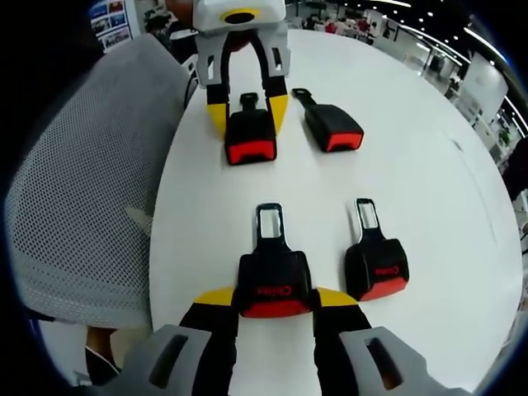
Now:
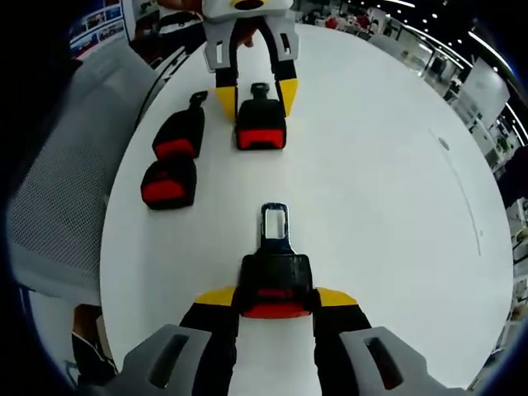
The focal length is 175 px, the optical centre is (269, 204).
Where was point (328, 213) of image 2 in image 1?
[391, 206]
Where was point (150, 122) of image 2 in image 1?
[195, 120]
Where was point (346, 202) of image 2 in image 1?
[401, 197]
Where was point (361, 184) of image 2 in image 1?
[408, 182]
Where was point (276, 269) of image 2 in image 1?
moved
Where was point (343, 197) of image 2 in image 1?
[398, 193]
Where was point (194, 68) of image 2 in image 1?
hidden
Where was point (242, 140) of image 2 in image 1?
moved
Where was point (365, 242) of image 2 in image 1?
[418, 228]
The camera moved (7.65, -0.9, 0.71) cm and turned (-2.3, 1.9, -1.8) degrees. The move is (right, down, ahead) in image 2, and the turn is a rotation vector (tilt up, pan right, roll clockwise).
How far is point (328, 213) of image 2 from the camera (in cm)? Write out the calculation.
Same point in image 1: (391, 206)
Lens distortion: too large to triangulate
Depth ≈ 16.2 cm
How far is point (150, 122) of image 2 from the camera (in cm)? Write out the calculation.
Same point in image 1: (195, 120)
Lens distortion: too large to triangulate
Depth ≈ 21.5 cm
